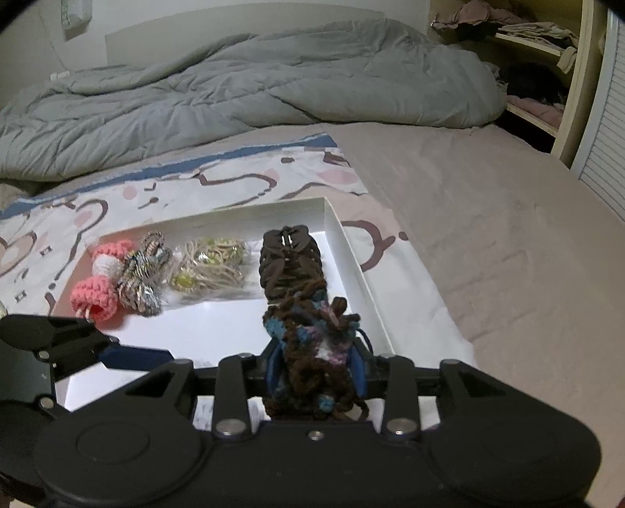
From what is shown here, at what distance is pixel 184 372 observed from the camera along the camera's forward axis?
0.078m

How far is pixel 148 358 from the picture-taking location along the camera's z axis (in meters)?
0.172

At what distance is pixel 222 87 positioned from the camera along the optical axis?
60.9 cm

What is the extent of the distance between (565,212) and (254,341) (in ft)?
2.115

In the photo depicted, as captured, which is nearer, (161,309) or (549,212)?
(161,309)

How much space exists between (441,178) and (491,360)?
1.222 ft

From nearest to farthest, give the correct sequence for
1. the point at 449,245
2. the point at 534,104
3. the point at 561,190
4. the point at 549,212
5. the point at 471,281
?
1. the point at 471,281
2. the point at 449,245
3. the point at 549,212
4. the point at 561,190
5. the point at 534,104

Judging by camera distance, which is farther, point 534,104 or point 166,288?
point 534,104

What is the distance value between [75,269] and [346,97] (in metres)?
0.707

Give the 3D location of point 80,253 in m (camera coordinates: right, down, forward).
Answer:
(-0.366, -0.027, 0.334)

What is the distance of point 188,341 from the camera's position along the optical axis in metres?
0.249

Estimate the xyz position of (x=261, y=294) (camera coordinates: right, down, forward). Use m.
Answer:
(-0.058, 0.023, 0.292)

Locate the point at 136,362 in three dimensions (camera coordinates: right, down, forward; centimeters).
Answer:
(-12.6, 6.3, 16.5)

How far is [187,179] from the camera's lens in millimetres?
466

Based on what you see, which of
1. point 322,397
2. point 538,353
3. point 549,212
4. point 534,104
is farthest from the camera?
point 534,104

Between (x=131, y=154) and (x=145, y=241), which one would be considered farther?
(x=131, y=154)

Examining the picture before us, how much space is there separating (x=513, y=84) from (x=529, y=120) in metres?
0.242

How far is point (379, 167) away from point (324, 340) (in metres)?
0.466

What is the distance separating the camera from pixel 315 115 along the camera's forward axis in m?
0.677

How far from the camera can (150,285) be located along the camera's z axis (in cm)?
27.1

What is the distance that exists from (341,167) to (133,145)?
0.534 metres

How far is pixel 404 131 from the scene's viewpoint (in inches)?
26.29

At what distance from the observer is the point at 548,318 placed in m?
0.283
